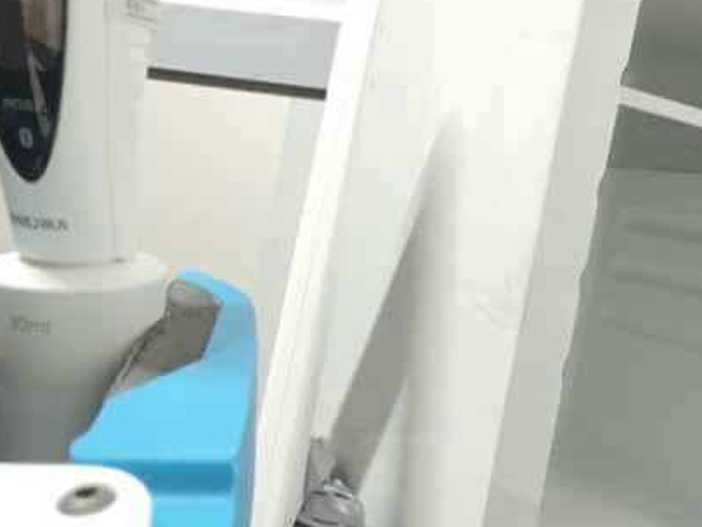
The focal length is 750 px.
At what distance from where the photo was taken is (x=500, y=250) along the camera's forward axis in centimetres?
37.1

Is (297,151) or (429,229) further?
(297,151)

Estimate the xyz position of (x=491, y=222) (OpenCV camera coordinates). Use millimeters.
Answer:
(71, -21, 381)

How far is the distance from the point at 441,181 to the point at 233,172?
807 mm

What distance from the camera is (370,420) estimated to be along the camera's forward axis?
46.2cm

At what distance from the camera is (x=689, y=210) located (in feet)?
2.075

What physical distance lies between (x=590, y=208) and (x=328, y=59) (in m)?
0.152

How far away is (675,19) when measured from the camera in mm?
513

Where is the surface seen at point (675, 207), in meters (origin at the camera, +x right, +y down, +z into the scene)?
(0.272, -0.048, 0.645)

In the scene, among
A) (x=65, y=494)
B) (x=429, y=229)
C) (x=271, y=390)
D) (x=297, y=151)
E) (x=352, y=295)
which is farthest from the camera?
(x=297, y=151)

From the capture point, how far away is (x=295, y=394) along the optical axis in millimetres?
354

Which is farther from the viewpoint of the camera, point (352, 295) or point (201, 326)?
point (352, 295)

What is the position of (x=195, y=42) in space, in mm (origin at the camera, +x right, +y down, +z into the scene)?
(-84, -119, 399)

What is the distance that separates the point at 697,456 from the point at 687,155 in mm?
235

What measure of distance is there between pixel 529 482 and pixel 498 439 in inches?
1.19

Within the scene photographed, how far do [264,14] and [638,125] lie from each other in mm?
224

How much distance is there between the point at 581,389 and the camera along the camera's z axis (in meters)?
0.714

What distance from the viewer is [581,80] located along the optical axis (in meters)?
0.347

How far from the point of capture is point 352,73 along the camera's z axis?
38.4cm

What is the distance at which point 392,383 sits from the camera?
0.445m

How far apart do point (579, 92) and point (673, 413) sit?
37.6 centimetres

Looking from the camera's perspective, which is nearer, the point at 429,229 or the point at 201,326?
the point at 201,326

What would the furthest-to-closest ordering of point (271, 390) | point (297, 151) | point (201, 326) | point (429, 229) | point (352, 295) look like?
point (297, 151) → point (352, 295) → point (429, 229) → point (271, 390) → point (201, 326)
